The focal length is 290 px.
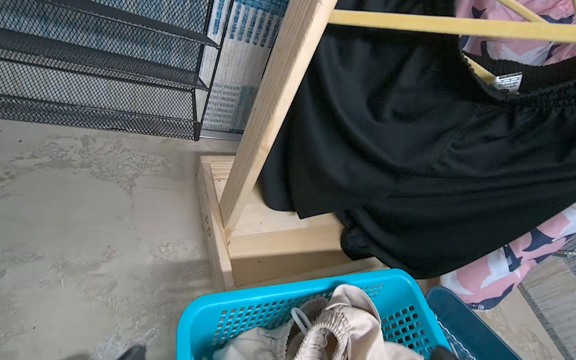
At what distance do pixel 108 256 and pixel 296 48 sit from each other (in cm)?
35.6

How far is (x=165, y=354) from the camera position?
365 millimetres

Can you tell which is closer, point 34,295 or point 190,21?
point 34,295

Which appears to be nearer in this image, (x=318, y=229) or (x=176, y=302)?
(x=176, y=302)

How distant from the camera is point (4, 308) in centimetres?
33.5

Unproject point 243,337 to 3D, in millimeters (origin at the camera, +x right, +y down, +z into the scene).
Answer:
(-54, 176, 356)

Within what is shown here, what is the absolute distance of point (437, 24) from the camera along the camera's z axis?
0.710ft

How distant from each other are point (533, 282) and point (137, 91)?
895mm

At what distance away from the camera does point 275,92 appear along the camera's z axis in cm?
27.9

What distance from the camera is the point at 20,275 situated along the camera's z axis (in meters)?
0.356

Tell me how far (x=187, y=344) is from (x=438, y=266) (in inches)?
14.71

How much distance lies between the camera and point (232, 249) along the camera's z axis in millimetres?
464

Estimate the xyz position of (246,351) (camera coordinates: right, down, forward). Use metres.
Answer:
(-0.047, 0.179, 0.333)

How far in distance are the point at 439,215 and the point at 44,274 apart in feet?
1.709

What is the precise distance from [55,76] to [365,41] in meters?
0.465

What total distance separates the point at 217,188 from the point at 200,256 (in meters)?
0.100

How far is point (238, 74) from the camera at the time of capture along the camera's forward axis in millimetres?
588

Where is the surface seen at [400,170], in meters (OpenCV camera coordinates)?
(0.155, -0.014, 0.398)

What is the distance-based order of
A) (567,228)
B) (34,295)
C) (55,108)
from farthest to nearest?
(55,108), (567,228), (34,295)

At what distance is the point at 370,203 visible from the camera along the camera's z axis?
18.33 inches

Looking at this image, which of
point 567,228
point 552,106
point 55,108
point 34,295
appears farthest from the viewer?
point 55,108

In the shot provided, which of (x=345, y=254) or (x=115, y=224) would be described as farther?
(x=345, y=254)

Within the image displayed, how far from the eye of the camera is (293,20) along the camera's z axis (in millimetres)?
245
